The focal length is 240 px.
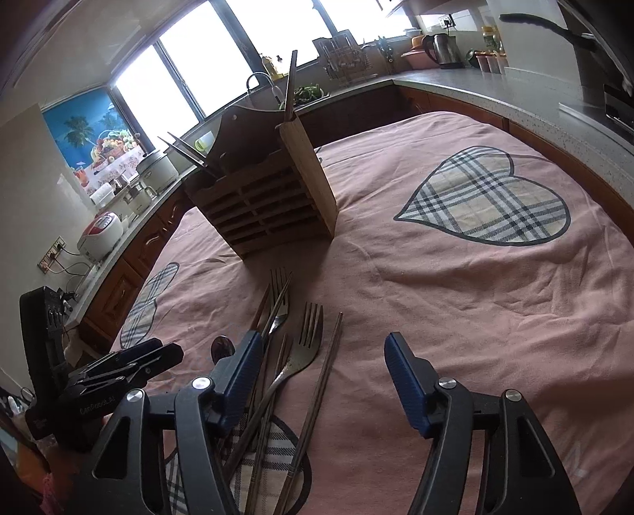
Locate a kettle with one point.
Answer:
[439,47]

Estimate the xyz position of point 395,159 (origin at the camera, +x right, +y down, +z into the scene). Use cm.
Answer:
(11.5, -17.6, 34.1)

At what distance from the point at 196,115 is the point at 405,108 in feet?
5.766

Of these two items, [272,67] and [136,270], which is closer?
[136,270]

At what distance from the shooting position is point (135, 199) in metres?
1.204

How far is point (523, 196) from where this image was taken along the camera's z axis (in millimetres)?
180

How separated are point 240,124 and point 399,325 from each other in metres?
0.275

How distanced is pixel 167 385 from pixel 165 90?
247.2 cm

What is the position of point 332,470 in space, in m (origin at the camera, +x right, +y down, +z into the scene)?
(0.006, 0.124, 0.115)

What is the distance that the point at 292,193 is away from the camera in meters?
0.240

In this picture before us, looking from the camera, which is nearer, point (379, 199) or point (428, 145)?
point (379, 199)

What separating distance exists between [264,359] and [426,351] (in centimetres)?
13.0

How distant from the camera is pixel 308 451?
0.130 m

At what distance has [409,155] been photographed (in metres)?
0.336

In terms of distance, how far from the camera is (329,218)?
27.4 cm

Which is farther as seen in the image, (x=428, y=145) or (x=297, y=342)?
(x=428, y=145)

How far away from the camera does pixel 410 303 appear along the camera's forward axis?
0.579 feet

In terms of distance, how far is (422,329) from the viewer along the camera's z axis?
0.512 ft
